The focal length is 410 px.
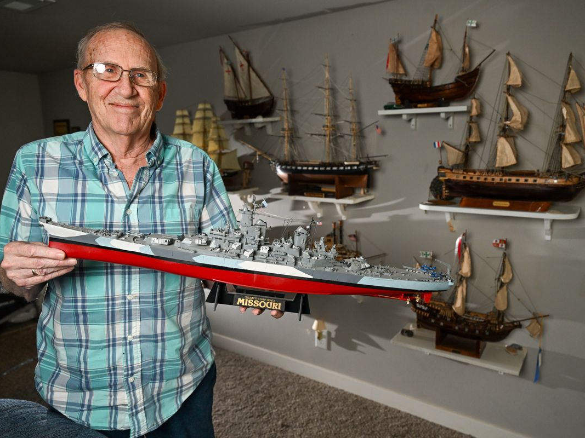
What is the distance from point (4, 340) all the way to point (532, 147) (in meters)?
5.74

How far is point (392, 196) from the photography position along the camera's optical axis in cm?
334

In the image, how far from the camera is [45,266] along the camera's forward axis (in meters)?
1.39

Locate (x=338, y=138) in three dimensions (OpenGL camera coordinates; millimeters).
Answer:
(385, 683, -3494)

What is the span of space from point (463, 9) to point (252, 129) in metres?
2.07

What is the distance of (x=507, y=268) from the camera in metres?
2.88

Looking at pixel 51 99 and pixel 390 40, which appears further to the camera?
pixel 51 99

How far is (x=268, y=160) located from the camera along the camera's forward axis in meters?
3.97

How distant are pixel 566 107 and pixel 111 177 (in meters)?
2.59

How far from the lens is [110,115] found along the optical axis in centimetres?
155

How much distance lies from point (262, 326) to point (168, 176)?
2.94 m

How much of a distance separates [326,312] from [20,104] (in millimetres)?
4806

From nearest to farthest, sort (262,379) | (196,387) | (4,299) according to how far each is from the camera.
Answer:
(196,387) → (262,379) → (4,299)

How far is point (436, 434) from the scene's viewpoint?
10.9 feet

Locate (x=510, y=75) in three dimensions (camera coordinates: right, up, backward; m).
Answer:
(1.40, 0.92, -2.64)

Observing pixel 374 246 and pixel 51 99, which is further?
pixel 51 99

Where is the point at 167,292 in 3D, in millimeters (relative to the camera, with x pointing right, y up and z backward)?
(-521, -308, -1739)

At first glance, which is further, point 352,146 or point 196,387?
point 352,146

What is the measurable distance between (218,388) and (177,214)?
9.07ft

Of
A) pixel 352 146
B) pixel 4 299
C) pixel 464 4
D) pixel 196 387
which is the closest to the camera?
pixel 196 387

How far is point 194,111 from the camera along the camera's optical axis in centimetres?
436

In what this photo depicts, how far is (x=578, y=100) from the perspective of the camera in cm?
254

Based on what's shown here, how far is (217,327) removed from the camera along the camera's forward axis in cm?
477
